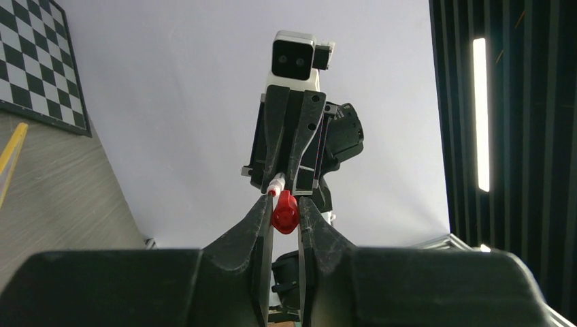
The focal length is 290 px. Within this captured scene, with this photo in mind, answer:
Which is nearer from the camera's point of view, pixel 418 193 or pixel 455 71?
pixel 418 193

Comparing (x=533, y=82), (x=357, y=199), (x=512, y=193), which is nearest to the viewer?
(x=357, y=199)

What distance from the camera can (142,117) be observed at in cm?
75.9

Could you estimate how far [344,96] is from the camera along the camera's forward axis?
2.620 feet

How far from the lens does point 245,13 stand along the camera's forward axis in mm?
719

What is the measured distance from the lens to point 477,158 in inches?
93.27

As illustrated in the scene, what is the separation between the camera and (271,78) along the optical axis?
30.7 centimetres

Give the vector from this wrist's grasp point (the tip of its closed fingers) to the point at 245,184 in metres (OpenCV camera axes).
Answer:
(-0.119, 0.036, 0.699)

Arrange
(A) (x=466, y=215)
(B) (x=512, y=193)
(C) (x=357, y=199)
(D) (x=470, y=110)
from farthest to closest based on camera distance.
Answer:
(A) (x=466, y=215) → (D) (x=470, y=110) → (B) (x=512, y=193) → (C) (x=357, y=199)

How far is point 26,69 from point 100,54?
0.736ft

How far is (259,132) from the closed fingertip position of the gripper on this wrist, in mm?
154

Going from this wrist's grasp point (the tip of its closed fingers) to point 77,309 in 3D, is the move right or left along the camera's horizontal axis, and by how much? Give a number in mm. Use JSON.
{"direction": "left", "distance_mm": 20}

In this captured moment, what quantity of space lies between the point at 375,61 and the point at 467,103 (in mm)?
1974

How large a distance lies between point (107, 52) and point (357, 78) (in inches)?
24.95

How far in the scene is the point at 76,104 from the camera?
62.7 centimetres

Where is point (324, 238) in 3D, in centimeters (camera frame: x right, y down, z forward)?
(1.1, 2.2, 8.8)

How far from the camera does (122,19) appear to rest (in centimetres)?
69.2

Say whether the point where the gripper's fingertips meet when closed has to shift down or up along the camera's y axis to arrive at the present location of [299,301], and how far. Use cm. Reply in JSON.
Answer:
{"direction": "down", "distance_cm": 23.4}

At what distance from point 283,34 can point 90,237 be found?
567 mm

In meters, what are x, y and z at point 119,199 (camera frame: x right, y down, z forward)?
(-0.426, 0.087, 0.738)

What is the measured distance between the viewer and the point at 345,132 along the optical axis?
37.7cm

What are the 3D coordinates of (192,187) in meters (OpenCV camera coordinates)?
(-0.270, 0.063, 0.832)

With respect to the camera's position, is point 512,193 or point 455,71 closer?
point 512,193

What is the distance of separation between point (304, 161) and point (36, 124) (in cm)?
53.4

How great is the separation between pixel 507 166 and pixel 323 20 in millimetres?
1959

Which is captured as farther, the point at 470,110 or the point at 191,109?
the point at 470,110

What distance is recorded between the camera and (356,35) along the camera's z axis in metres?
0.760
